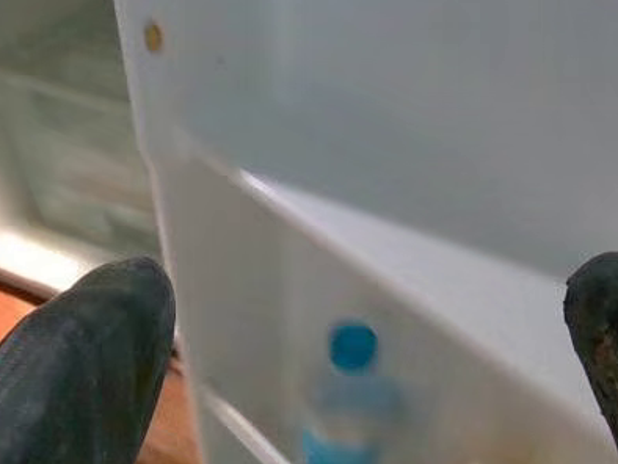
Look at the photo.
**Is it the case that the surface at [145, 373] is closer to the camera than the blue cap @ [353, 345]? (Y/N)**
Y

**camera to the surface at [162, 50] distance pls
(Unit: centimetres) Leave out the unit.**
31.8

**Distance from the surface at [16, 340] to the blue cap @ [353, 345] (centimetres)? Leave out the unit.**
29.8

**whats closer to the camera the surface at [85, 344] or the surface at [375, 221]**
surface at [85, 344]

**Which one's nearer, the surface at [201, 69] or the surface at [215, 416]?**
surface at [201, 69]

**The surface at [145, 373] is how far from the surface at [375, 221] (centimetres)? Leave out the unit.**
20.5

**Guess how far the surface at [16, 340] is from the lens. (Unit: centimetres) Leave out the unit.**
7.0

**Measure how far the surface at [201, 69] and the surface at [215, 416] are from each other. (Unit: centimetres) Leave out the unit.**
27.2

